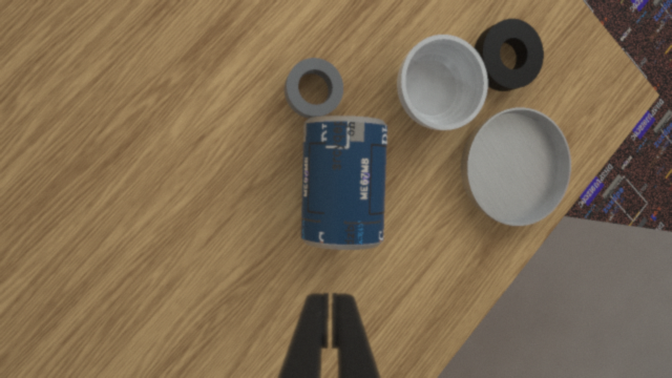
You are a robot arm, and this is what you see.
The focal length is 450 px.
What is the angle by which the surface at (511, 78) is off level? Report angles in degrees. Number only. 0
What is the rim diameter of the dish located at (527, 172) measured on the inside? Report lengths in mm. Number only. 118
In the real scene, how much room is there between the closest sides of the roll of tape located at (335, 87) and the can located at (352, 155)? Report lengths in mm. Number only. 4
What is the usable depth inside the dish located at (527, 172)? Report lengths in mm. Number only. 16
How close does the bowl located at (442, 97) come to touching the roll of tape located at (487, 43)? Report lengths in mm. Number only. 15
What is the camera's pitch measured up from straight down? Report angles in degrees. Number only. 14
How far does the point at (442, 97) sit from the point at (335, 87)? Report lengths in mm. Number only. 114
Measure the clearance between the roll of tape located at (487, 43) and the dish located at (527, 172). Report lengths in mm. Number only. 20
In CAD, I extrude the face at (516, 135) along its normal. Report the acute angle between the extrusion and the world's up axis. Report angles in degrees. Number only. 0
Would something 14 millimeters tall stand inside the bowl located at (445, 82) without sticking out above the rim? Yes
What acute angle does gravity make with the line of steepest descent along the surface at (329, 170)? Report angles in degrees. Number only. 56
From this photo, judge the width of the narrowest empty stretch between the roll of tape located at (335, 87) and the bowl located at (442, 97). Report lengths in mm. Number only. 51
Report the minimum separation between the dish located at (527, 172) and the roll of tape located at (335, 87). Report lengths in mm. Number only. 140
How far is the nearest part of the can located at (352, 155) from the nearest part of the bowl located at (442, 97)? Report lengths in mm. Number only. 29
